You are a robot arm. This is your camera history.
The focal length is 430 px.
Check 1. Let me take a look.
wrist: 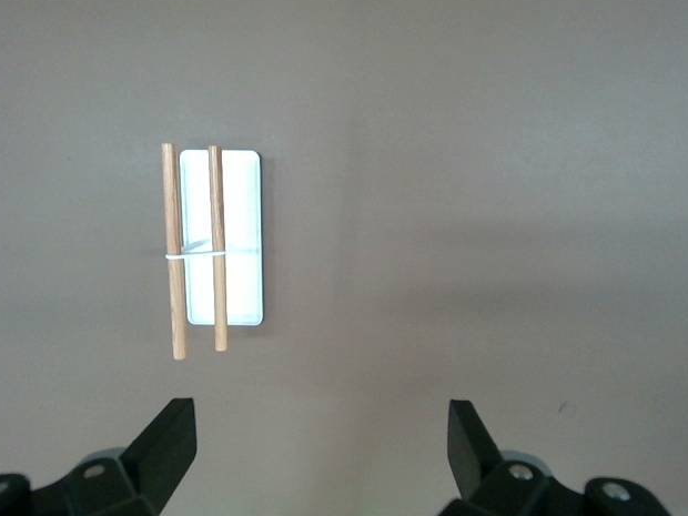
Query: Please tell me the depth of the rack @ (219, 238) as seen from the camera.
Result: Roughly 49.6 centimeters.
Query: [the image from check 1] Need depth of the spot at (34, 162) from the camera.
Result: Roughly 58.9 centimeters.
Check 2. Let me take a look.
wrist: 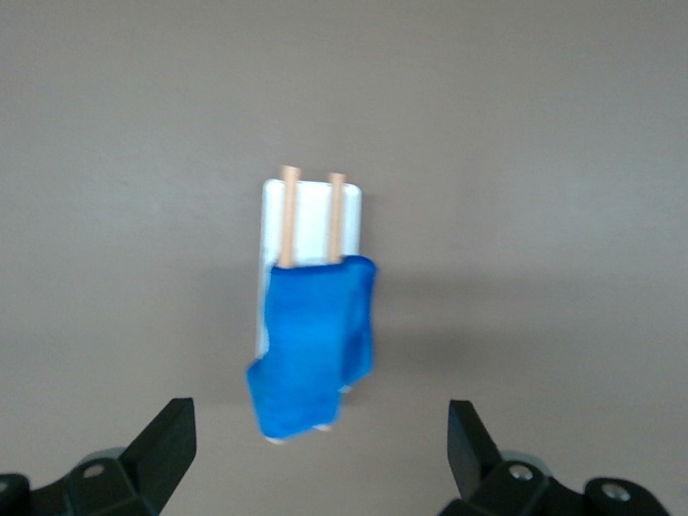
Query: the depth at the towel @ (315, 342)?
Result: Roughly 38.4 centimeters.
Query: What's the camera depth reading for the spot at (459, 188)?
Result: Roughly 50.9 centimeters.
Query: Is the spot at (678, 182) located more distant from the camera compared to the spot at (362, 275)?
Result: Yes.
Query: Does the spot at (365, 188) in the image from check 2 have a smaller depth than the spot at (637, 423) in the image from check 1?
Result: Yes.
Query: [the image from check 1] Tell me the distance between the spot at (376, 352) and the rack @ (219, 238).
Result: Roughly 28.2 centimeters.
